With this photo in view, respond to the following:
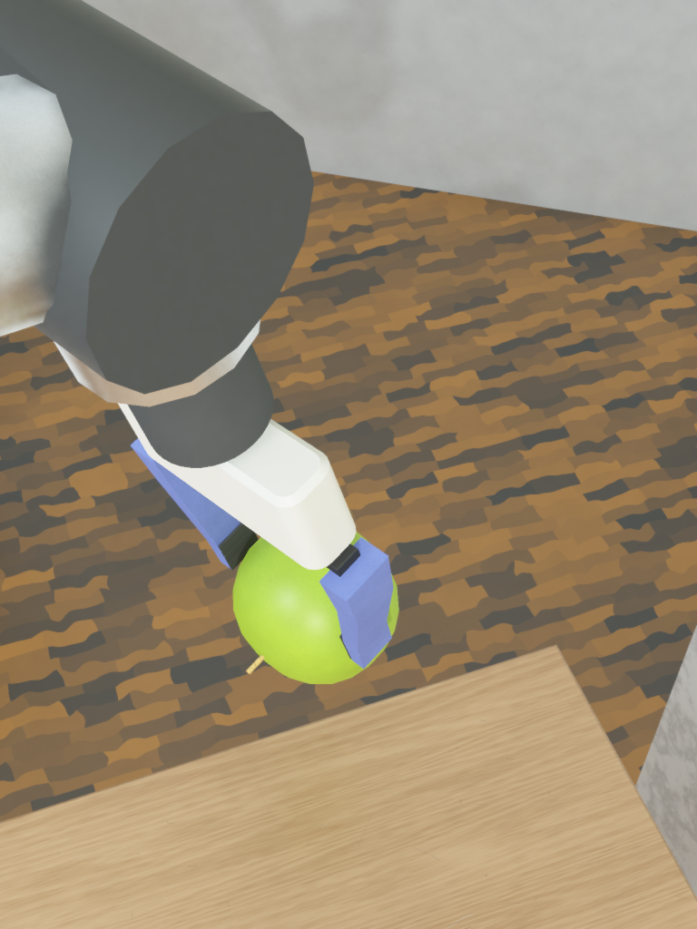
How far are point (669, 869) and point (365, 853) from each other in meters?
0.151

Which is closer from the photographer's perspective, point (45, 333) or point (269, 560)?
point (45, 333)

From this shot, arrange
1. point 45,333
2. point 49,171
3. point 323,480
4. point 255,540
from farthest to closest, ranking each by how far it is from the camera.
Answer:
1. point 255,540
2. point 323,480
3. point 45,333
4. point 49,171

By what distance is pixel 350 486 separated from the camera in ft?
6.706

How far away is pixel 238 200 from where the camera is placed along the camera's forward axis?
424 millimetres

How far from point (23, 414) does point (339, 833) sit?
151.5cm

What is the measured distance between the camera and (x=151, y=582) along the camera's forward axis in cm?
192.6

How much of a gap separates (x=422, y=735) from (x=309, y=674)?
12.1cm

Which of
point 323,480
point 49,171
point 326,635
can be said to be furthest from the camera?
point 326,635

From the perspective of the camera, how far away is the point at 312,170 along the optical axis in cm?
250.9

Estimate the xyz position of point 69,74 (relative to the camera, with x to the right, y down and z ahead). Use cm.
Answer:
(-8.0, -11.2, 40.7)

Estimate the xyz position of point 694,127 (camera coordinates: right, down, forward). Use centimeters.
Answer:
(55.9, -54.4, 227.7)

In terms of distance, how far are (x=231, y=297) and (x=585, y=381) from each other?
179.1cm

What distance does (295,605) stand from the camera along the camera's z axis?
0.632 metres

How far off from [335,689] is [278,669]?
1180mm

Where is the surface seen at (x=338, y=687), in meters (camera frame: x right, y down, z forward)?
(-0.014, 0.288, 1.827)

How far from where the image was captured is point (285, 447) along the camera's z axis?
53.2 centimetres

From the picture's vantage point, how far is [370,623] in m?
0.596

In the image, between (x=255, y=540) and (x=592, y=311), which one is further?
(x=592, y=311)

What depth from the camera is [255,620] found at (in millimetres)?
644

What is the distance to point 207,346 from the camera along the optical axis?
453 millimetres

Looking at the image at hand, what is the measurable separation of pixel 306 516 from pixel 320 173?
2051mm

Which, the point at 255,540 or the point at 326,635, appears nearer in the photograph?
the point at 326,635
